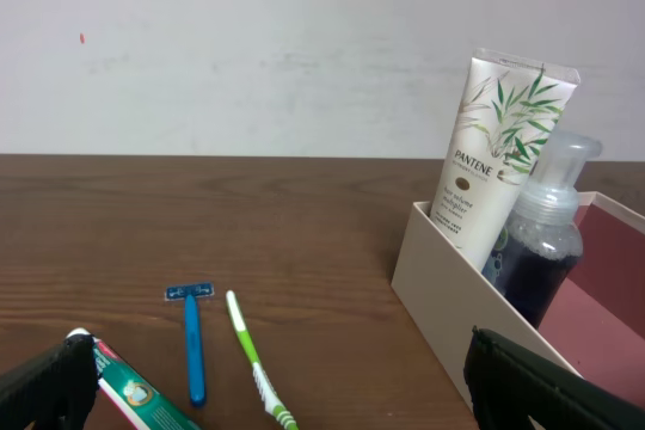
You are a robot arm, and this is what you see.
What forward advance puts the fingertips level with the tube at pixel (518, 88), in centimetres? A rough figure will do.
17 centimetres.

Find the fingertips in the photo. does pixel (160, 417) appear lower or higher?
Lower.

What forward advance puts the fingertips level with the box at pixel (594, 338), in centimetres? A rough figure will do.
17 centimetres.

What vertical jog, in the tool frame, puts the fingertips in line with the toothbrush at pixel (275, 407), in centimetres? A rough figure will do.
Down: 15 centimetres.

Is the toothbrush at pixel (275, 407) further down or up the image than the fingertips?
Down.

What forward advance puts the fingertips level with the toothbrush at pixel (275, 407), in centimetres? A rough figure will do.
10 centimetres.

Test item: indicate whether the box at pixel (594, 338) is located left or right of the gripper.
Right.

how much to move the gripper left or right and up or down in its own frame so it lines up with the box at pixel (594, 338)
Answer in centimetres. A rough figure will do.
Right: 27 centimetres / down: 16 centimetres.

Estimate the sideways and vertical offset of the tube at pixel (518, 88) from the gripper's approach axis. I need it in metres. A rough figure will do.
Right: 0.15 metres / up: 0.04 metres.

